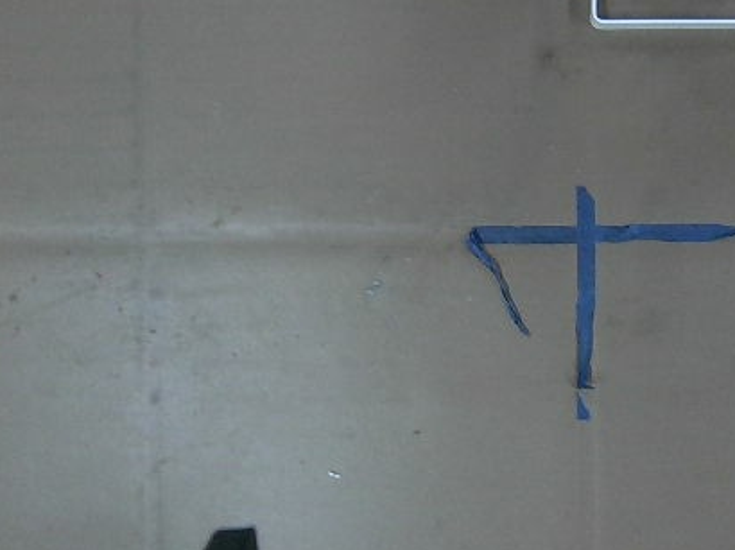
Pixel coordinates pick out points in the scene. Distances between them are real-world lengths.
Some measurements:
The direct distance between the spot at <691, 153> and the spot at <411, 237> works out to 16 cm.
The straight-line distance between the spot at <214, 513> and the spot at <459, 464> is 14 cm.
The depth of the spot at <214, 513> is 49 cm.
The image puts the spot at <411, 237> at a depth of 47 cm.
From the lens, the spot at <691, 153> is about 44 cm away.
